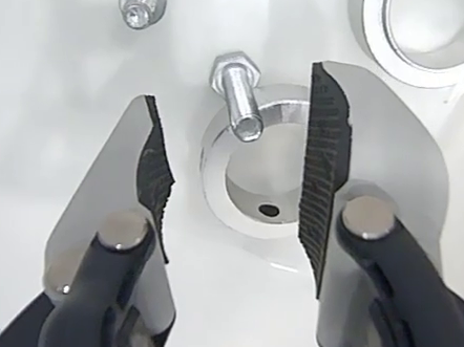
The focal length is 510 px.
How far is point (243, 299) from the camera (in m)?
0.190
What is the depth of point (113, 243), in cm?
8.3
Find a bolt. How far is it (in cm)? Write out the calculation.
Position in the image: (235, 74)
Endpoints: (233, 51), (238, 138)
Size in the image = sqrt((238 - 233)^2 + (138 - 51)^2) = 87 px
Physical size: about 2.6 cm
Distance from the camera = focal length * physical size / size in the image = 510 * 2.6 / 87 = 15.2 cm
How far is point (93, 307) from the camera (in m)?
0.073
